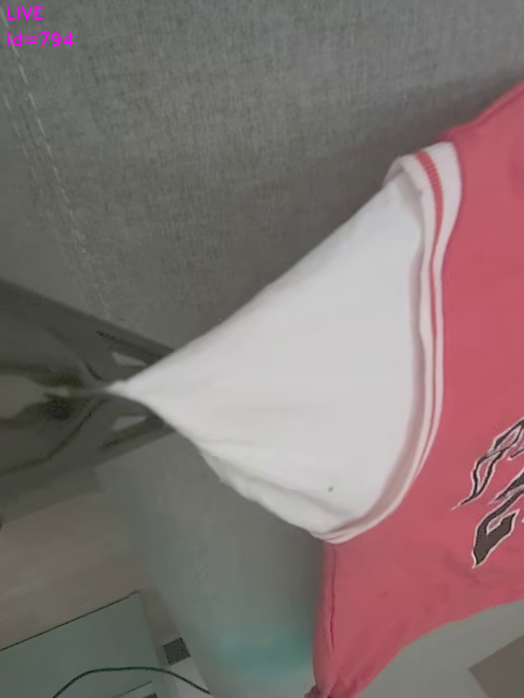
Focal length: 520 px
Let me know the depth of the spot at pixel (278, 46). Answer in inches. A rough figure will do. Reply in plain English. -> Maybe 5 inches.
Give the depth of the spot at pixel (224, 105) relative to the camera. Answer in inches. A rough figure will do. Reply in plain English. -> Its depth is about 6 inches.
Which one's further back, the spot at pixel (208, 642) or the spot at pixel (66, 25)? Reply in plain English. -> The spot at pixel (208, 642) lies farther out.
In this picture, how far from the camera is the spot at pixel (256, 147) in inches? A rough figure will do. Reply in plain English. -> The camera is 6 inches from the spot at pixel (256, 147).
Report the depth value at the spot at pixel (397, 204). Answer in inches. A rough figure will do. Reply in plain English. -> Somewhere near 6 inches.
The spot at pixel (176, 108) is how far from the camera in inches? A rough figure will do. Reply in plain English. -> Depth: 5 inches.
